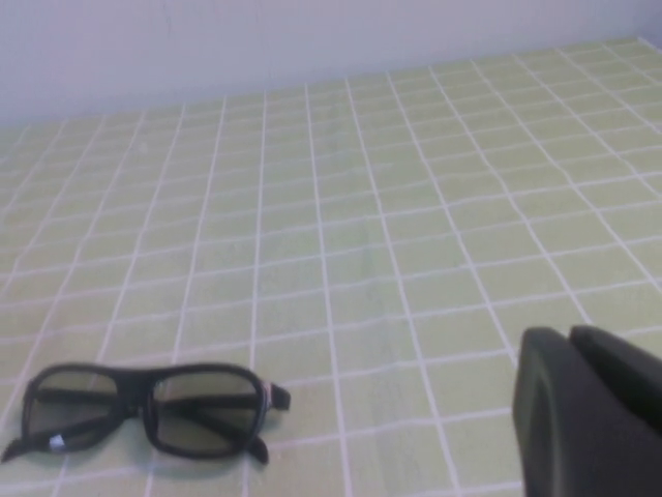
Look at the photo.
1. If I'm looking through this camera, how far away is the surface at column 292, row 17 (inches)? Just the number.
28.8
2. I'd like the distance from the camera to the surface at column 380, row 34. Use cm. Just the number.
74.8
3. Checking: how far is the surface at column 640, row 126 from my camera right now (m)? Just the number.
0.564
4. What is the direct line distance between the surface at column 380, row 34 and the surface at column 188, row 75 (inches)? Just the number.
9.3
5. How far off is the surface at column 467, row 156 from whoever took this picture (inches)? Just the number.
22.3
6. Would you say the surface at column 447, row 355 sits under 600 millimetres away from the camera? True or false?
True
